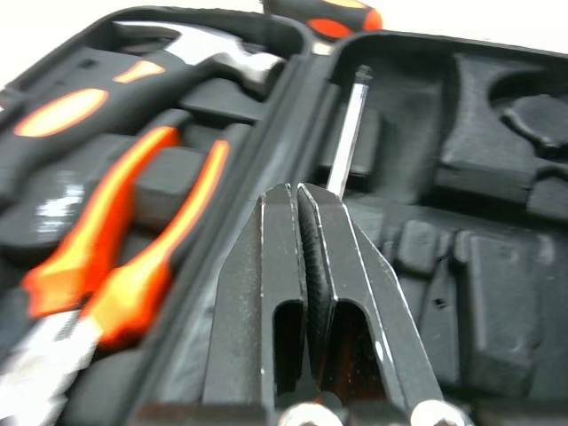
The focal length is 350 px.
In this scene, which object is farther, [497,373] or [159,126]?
[159,126]

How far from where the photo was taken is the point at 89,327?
0.326 ft

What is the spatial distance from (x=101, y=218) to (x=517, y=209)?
15.1 cm

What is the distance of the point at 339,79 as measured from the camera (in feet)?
0.551

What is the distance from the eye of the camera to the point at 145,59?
176mm

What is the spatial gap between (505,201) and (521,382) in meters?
0.068

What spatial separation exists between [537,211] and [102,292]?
154 millimetres

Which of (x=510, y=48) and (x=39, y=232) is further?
(x=510, y=48)

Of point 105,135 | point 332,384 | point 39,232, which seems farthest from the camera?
point 105,135

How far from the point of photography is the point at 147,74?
16.8 centimetres

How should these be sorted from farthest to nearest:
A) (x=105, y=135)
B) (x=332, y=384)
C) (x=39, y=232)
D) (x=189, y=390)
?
(x=105, y=135)
(x=39, y=232)
(x=189, y=390)
(x=332, y=384)

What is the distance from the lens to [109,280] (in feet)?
0.352

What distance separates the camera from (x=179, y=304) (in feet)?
0.327

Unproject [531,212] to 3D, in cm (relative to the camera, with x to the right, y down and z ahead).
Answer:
(9.3, 0.0, 13.0)

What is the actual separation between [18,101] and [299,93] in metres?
0.136

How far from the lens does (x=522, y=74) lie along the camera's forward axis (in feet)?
0.534

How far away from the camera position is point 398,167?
0.500 feet

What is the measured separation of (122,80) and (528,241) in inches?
7.37

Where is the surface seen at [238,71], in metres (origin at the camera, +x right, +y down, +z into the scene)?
(-0.022, -0.069, 0.169)

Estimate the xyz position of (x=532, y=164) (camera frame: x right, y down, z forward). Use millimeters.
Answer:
(97, -19, 134)

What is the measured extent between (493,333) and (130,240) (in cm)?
12.1

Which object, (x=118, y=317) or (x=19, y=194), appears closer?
(x=118, y=317)

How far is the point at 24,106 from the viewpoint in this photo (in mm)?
166
